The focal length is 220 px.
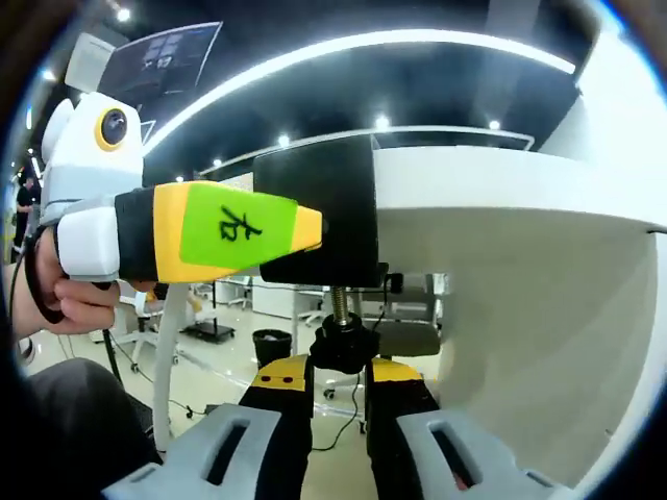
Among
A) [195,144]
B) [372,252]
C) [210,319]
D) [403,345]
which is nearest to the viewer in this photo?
[372,252]

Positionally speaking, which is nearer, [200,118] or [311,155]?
[311,155]

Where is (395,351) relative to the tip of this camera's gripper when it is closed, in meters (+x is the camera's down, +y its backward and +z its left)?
(0.368, -0.700, -0.205)

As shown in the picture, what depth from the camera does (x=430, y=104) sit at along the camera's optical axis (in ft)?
7.60

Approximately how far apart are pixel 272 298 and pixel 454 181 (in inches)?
125.19

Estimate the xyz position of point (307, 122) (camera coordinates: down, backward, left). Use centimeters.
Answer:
(-191.6, -287.4, 53.3)

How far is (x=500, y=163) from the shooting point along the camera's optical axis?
0.06 metres

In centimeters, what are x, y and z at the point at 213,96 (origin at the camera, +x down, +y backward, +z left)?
(-178.0, -173.7, 150.9)

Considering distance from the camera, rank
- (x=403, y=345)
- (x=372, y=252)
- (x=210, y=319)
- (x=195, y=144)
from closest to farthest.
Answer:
(x=372, y=252) → (x=403, y=345) → (x=210, y=319) → (x=195, y=144)

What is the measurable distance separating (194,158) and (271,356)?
4.22 metres

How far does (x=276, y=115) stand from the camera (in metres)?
2.68

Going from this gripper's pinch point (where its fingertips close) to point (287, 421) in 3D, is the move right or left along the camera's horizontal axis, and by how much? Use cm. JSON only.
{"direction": "left", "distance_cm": 3.0}

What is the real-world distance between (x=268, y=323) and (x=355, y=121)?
3.04 m

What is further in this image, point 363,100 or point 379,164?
point 363,100

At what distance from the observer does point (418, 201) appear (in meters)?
0.07

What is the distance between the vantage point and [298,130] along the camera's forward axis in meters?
3.06

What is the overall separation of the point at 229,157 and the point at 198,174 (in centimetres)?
107.2

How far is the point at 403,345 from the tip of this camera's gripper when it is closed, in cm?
82.0

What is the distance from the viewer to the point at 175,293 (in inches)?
18.54

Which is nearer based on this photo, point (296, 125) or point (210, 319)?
point (210, 319)

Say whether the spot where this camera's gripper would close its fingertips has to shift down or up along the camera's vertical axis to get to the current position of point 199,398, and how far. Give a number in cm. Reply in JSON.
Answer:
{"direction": "down", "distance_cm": 73.2}

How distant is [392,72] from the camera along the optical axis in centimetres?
189.7

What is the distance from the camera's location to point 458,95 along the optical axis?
2.04 m

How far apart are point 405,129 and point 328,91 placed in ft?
3.91

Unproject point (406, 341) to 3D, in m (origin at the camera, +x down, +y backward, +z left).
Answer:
(0.386, -0.848, -0.268)

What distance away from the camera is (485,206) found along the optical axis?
0.205 feet
